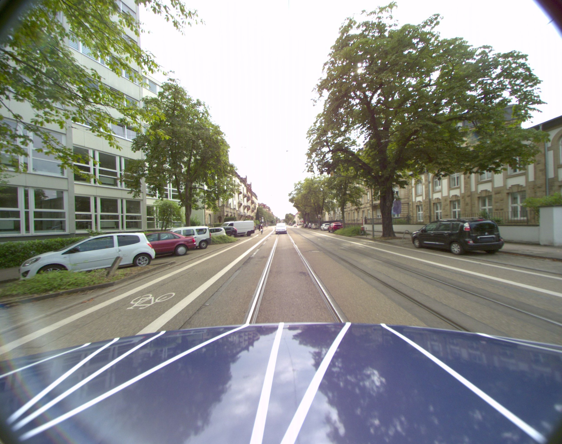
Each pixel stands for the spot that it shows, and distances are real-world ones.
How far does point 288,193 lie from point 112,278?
59.4 metres

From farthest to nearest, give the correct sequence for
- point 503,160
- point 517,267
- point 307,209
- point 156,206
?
point 307,209 > point 156,206 > point 503,160 > point 517,267

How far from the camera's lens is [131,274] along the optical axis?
7098 millimetres

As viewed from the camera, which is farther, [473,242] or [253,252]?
[253,252]

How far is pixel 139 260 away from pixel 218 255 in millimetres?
4119

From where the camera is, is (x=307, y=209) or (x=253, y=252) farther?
(x=307, y=209)

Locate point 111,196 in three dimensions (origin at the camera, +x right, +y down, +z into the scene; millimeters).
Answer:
(-14336, -2346, 16623)

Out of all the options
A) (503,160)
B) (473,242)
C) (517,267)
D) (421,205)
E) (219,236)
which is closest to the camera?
(517,267)

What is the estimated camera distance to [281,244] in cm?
1557

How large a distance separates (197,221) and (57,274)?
71.0ft

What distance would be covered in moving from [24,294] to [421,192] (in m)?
34.1

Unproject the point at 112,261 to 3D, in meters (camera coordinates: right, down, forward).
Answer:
(-6.29, 1.39, 7.31)

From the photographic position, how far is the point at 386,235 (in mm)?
16389

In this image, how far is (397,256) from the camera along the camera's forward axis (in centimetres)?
902

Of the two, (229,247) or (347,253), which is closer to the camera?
(347,253)

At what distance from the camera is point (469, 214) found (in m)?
19.7

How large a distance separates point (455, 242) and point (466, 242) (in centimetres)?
68

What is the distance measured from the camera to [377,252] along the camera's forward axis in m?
10.5

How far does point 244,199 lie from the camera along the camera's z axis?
6681 centimetres

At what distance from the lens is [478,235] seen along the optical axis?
834 cm

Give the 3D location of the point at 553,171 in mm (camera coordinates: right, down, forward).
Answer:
(18731, -3613, 13610)

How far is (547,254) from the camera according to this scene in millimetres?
8003

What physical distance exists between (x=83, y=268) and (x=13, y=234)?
9.89 m
